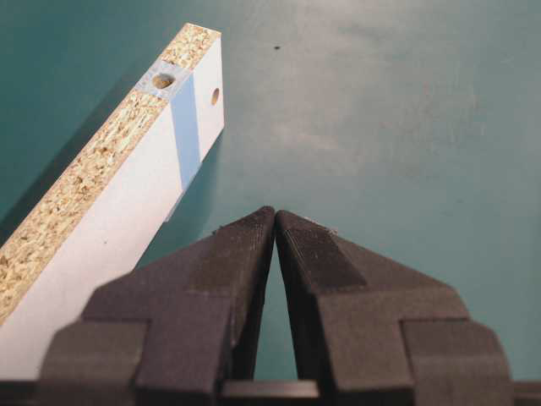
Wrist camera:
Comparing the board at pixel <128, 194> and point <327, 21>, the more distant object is point <327, 21>.
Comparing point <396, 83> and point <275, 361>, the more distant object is point <396, 83>.
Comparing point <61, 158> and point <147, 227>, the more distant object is point <61, 158>.
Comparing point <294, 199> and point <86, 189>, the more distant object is point <294, 199>.
